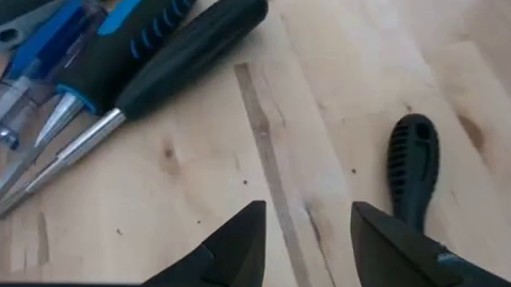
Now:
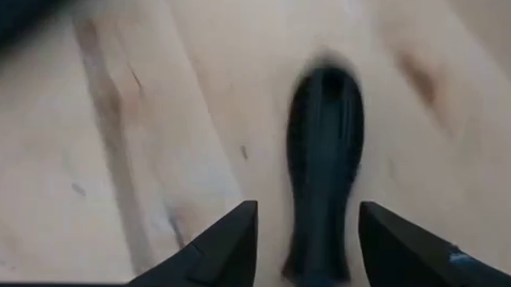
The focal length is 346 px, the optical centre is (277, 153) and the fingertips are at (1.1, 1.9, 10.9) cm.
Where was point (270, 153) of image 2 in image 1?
[371, 172]
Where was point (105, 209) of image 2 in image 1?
[262, 196]
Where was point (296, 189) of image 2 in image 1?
[395, 197]
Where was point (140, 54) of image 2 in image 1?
[281, 95]
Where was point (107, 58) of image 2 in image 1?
[259, 95]
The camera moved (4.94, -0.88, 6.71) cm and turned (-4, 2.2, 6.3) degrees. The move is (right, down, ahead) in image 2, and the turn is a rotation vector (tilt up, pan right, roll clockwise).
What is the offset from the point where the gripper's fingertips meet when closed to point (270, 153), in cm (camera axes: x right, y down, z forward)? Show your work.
Match in image 1: (371, 172)
Lens distortion: small
With the camera's turn undone = (371, 172) rotated by (4, -2.2, -6.3) degrees = (357, 138)
Disparity in x = 357 − 270 = 87 px
Pixels from centre = 357 − 277 = 80 px
Depth = (focal length × move right − pixels from centre × move ahead) ÷ disparity = (346 × 4.94 − 80 × 6.71) ÷ 87 = (1709.24 − 536.8) ÷ 87 = 1172.44 ÷ 87 = 13.5 cm
Right of the camera = (x − centre x) × depth ÷ focal length = (270 − 277) × 13.5 ÷ 346 = -0.3 cm
Down from the camera = (y − centre y) × depth ÷ focal length = (153 − 153) × 13.5 ÷ 346 = 0.0 cm
From the fingertips = (right, down, depth) − fingertips = (-0.3, 0.0, 13.5) − (1.1, 1.9, 10.9) = (-1.4, -1.9, 2.6) cm
Between the fingers? no
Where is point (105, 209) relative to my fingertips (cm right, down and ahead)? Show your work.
Match in image 1: (262, 196)
Lens distortion: small
With the camera's turn undone = (262, 196) rotated by (4, -2.2, -6.3) degrees = (252, 174)
Disparity in x = 252 − 105 = 147 px
Pixels from centre = 252 − 277 = -25 px
Depth = (focal length × move right − pixels from centre × move ahead) ÷ disparity = (346 × 4.94 − (-25) × 6.71) ÷ 147 = (1709.24 − (-167.75)) ÷ 147 = 1876.99 ÷ 147 = 12.8 cm
Right of the camera = (x − centre x) × depth ÷ focal length = (105 − 277) × 12.8 ÷ 346 = -6.4 cm
Down from the camera = (y − centre y) × depth ÷ focal length = (209 − 153) × 12.8 ÷ 346 = 2.1 cm
From the fingertips = (right, down, depth) − fingertips = (-6.4, 2.1, 12.8) − (1.1, 1.9, 10.9) = (-7.5, 0.2, 1.9) cm
Between the fingers? no
